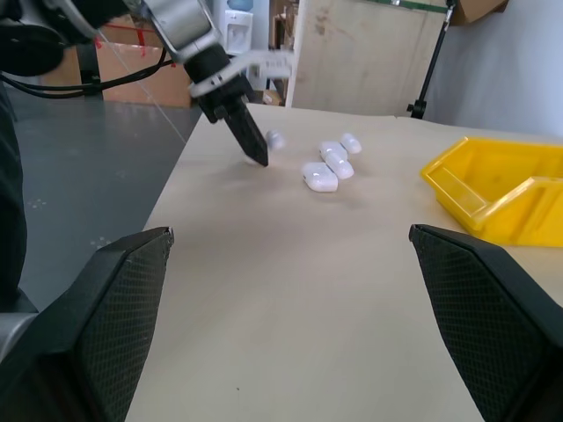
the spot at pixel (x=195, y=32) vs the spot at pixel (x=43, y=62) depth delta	51mm
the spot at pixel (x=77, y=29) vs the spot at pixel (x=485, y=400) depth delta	257mm
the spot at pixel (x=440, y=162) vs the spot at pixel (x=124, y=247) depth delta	372mm
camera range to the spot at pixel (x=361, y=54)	1002mm
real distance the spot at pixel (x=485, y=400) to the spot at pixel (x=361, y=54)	1077mm
